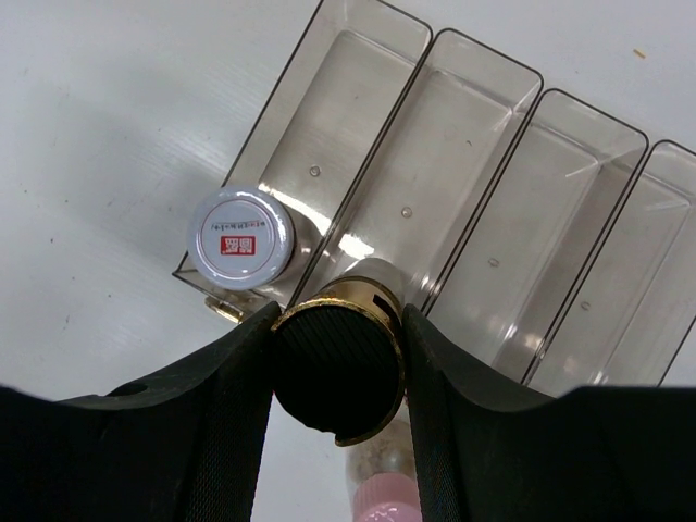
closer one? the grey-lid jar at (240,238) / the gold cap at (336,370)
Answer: The gold cap.
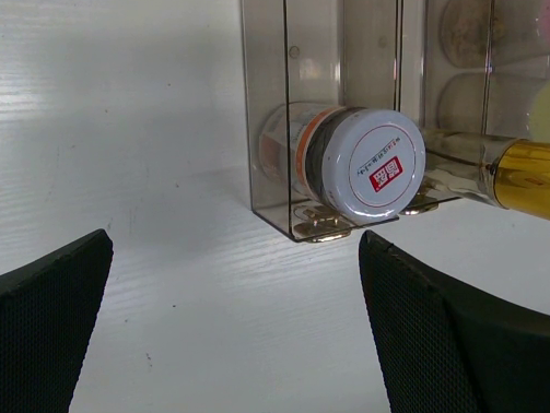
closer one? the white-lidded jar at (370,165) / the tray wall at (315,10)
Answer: The white-lidded jar.
